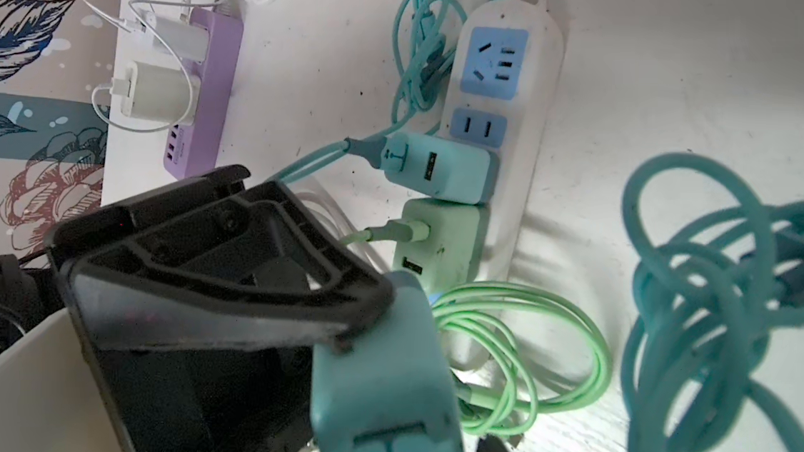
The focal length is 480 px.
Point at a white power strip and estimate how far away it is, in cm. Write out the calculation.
Location: (509, 51)
Opposite edges: (440, 121), (540, 143)
Apparent size = √((540 − 440)² + (143 − 121)²) = 102 px
Real size ≈ 5.6 cm
Distance from the camera = focal length × real size / apparent size = 480 × 5.6 / 102 = 26.4 cm
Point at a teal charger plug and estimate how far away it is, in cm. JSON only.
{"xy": [385, 414], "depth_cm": 8.1}
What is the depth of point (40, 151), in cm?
69.8
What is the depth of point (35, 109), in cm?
68.3
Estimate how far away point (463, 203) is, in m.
0.244
